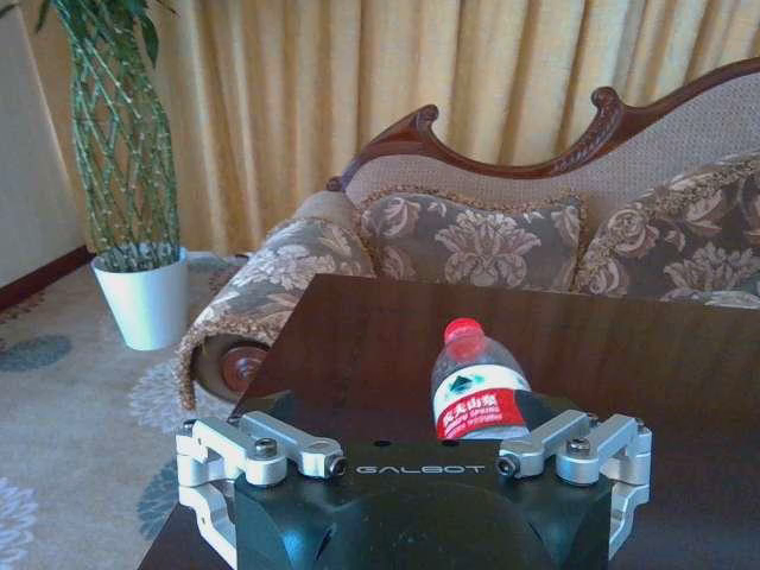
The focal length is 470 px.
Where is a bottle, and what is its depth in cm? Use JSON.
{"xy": [479, 374], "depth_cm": 29.4}
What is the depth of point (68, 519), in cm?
116.6
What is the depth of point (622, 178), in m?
1.514
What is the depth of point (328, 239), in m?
1.283
